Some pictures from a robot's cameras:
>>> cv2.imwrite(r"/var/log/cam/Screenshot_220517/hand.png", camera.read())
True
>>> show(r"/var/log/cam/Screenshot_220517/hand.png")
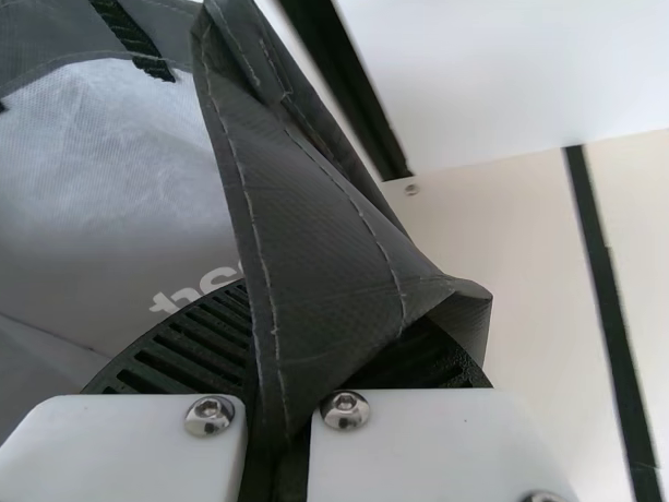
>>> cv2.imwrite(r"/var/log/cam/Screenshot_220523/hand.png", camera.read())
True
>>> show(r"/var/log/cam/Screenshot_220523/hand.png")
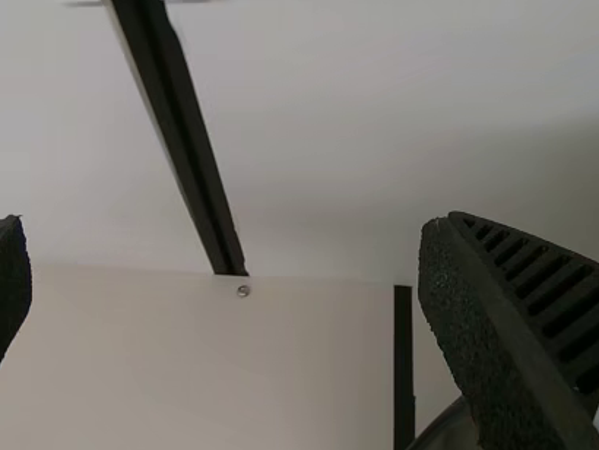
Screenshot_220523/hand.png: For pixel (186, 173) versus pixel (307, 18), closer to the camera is pixel (307, 18).
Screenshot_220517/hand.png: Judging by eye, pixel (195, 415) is 65 mm from the camera.
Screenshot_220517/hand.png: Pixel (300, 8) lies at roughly 305 mm from the camera.
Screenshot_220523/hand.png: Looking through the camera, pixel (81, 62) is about 396 mm away.
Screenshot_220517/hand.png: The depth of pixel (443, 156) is 463 mm.
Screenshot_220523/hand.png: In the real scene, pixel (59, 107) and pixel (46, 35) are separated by 74 mm, point to point.
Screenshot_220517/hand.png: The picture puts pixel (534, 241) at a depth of 415 mm.
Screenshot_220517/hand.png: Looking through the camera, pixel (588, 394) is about 349 mm away.
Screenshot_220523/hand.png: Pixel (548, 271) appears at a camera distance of 93 mm.
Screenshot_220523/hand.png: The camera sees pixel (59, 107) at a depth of 440 mm.
